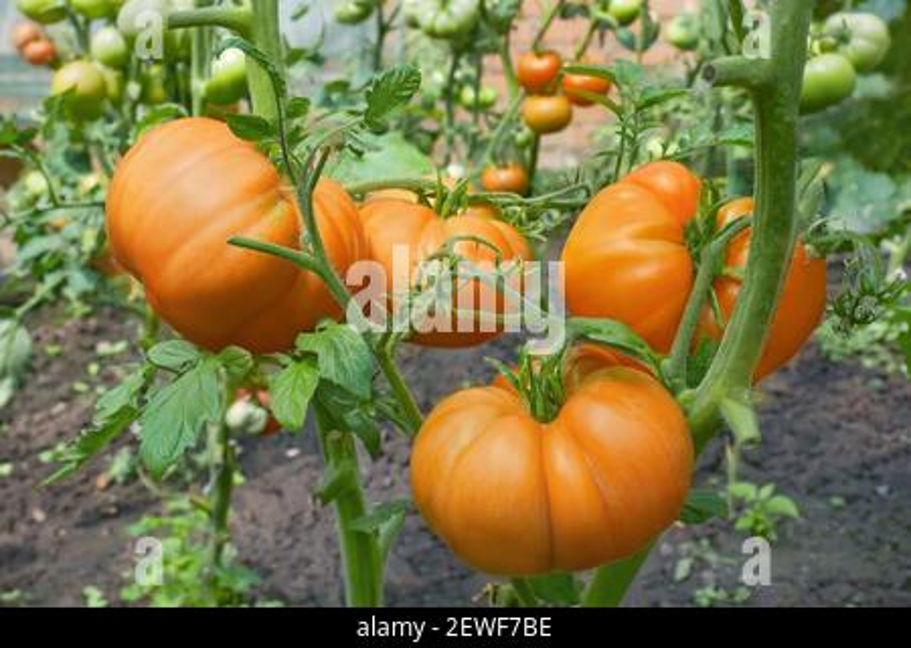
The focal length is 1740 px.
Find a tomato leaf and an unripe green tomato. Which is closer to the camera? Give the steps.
Tomato leaf: at (179, 416), depth ≈ 69.0 cm
Unripe green tomato: at (861, 39), depth ≈ 117.3 cm
Compare the depths: 69.0 < 117.3
Closer to the camera: tomato leaf
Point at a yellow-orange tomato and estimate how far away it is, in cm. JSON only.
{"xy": [553, 472], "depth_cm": 67.6}
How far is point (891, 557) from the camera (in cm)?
139.8
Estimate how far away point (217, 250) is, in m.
0.688
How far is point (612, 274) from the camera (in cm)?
71.9
